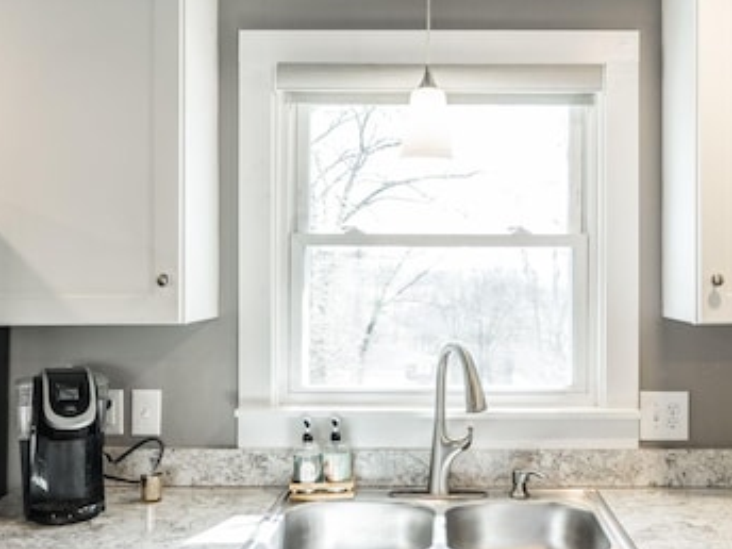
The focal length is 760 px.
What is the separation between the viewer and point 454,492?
203 cm

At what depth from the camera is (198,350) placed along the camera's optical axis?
2165 millimetres

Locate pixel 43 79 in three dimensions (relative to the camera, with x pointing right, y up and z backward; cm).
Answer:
(-75, 45, -187)

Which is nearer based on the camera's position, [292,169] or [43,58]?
[43,58]

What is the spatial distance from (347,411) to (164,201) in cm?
73

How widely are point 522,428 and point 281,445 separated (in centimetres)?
66

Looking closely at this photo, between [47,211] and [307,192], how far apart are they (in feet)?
2.25

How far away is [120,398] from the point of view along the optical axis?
215cm

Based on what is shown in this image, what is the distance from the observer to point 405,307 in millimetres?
2186

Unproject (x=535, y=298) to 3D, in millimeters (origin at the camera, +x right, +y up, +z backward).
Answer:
(489, -72, -2162)

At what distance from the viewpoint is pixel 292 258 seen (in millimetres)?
2203

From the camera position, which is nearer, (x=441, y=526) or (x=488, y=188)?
(x=441, y=526)

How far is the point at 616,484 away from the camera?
2022mm

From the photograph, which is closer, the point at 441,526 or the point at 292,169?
the point at 441,526

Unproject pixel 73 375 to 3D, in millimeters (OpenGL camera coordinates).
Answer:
(-679, -238, -1842)

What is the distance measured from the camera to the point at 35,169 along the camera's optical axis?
1.87 metres

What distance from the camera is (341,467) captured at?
6.59 feet

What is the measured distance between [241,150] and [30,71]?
541 mm

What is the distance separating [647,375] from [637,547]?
633 millimetres

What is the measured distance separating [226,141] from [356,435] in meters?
0.89

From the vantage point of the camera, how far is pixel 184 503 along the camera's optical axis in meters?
1.97
